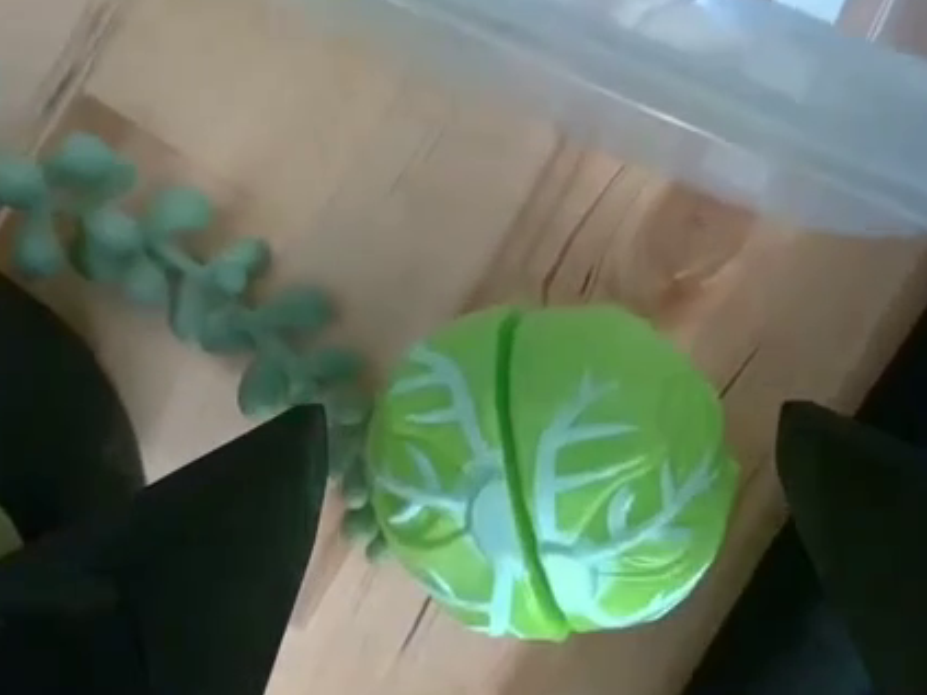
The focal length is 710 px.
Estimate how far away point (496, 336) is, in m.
0.100
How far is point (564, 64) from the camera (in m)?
0.128
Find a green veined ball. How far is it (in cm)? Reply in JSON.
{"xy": [544, 472], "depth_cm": 8.9}
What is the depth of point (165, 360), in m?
0.128
